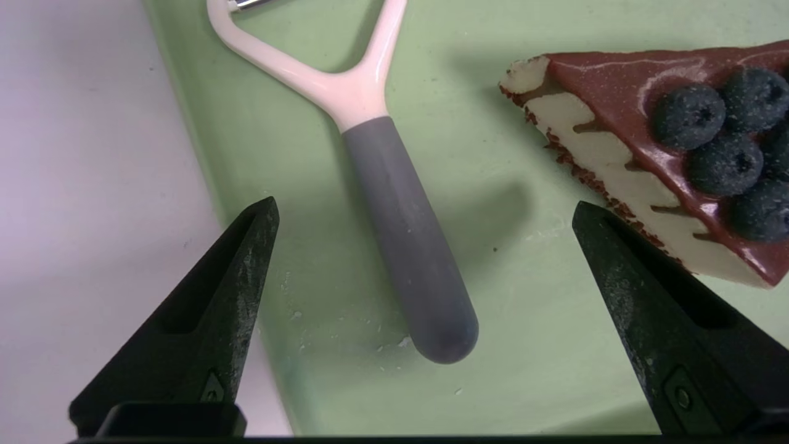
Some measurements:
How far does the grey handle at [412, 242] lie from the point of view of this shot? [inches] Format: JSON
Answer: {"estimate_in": 5.0}
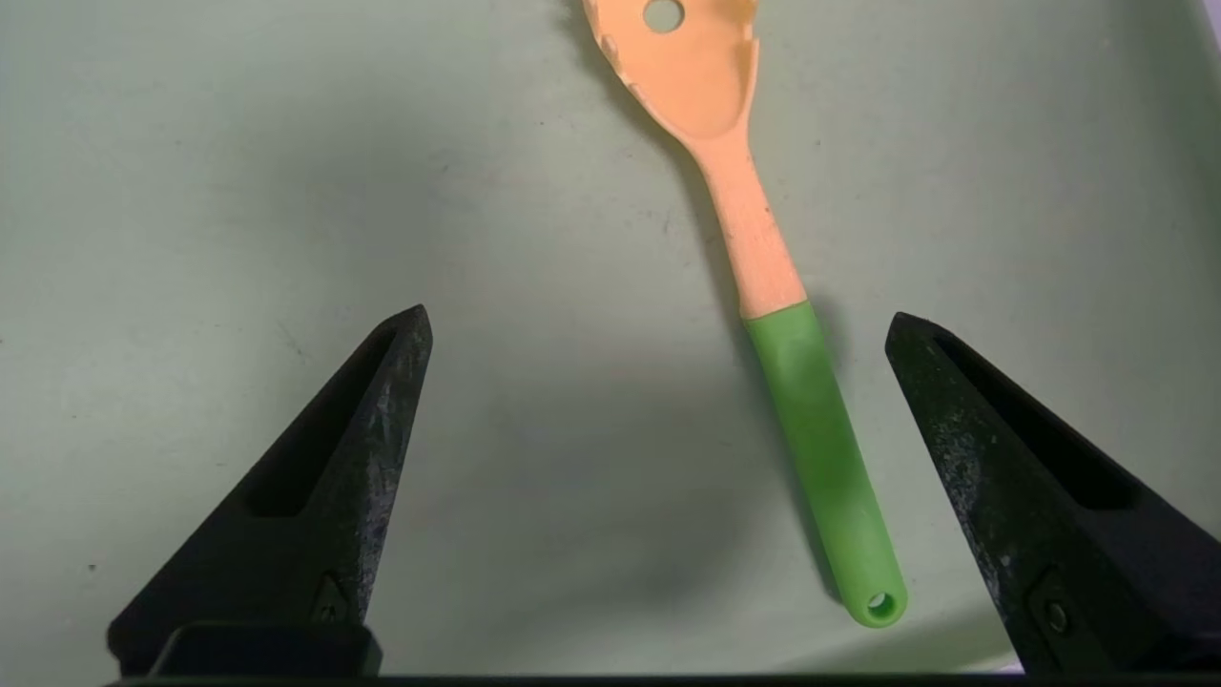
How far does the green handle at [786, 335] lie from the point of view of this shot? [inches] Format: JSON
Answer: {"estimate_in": 5.3}
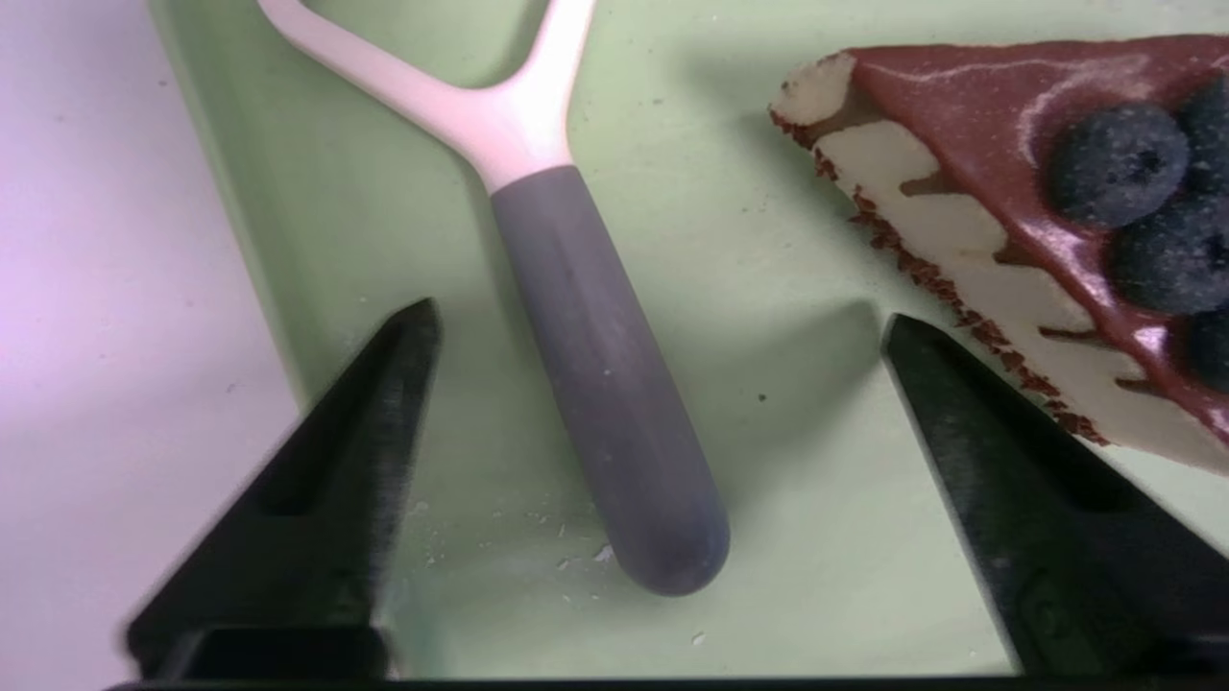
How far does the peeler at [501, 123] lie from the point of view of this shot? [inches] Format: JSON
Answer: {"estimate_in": 4.5}
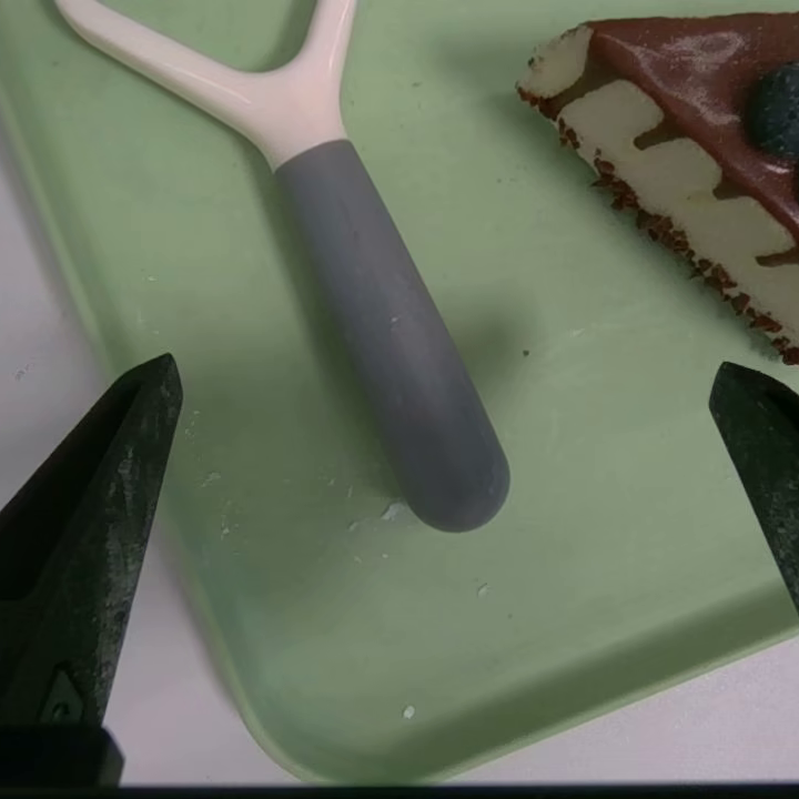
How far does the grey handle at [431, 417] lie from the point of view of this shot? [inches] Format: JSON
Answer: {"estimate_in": 5.8}
